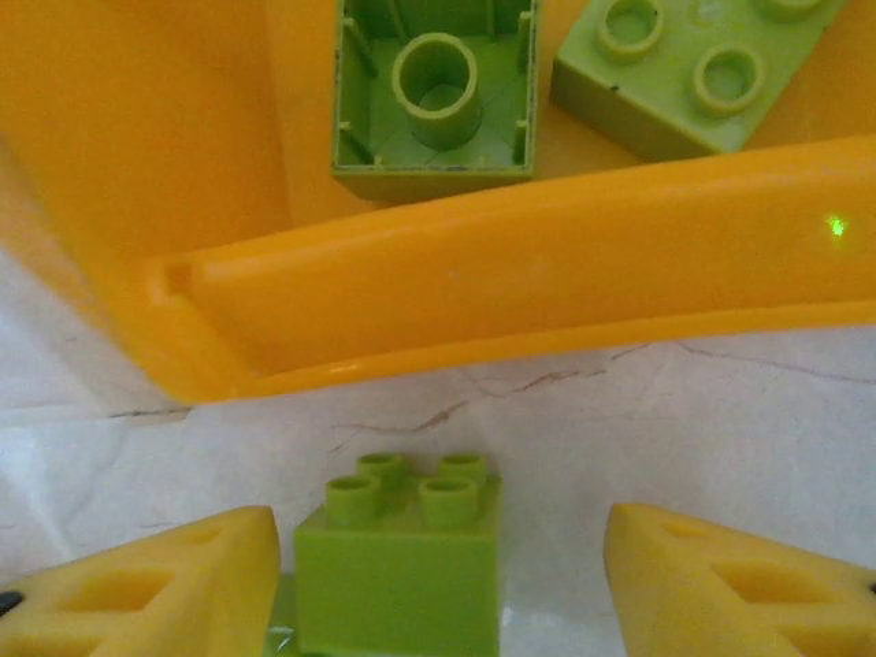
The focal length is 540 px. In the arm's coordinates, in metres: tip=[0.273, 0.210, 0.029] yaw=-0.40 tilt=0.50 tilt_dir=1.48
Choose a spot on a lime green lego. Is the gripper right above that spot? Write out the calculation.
Lime green lego: pixel (398, 561)
Going straight down, the gripper lands at: (440, 533)
Offset right in the picture ~ -0.004 m
Offset up in the picture ~ 0.000 m
Picture right, in the arm's axes = (cos(yaw), sin(yaw)) = (cos(-0.40), sin(-0.40)) = (0.921, -0.389)
Picture up, in the arm's axes = (-sin(yaw), cos(yaw)) = (0.389, 0.921)
Move = offset right * picture right + offset up * picture up = -0.004 * (0.921, -0.389) + 0.000 * (0.389, 0.921) = (-0.004, 0.002) m
New position = tip + move = (0.273, 0.210) + (-0.004, 0.002) = (0.269, 0.212) m
Length of the move = sqrt((-0.004)**2 + 0.002**2) = 0.004 m
Lined up (within 0.02 m)? 0.004 < 0.02, so yes
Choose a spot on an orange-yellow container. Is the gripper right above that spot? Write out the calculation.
Orange-yellow container: pixel (520, 289)
Going straight down, the gripper lands at: (440, 533)
Offset right in the picture ~ 0.015 m
Offset up in the picture ~ 0.040 m
Picture right, in the arm's axes = (cos(yaw), sin(yaw)) = (cos(-0.40), sin(-0.40)) = (0.921, -0.389)
Picture up, in the arm's axes = (-sin(yaw), cos(yaw)) = (0.389, 0.921)
Move = offset right * picture right + offset up * picture up = 0.015 * (0.921, -0.389) + 0.040 * (0.389, 0.921) = (0.029, 0.031) m
New position = tip + move = (0.273, 0.210) + (0.029, 0.031) = (0.302, 0.241) m
Length of the move = sqrt(0.029**2 + 0.031**2) = 0.042 m
Lined up (within 0.02 m)? 0.042 >= 0.02, so no
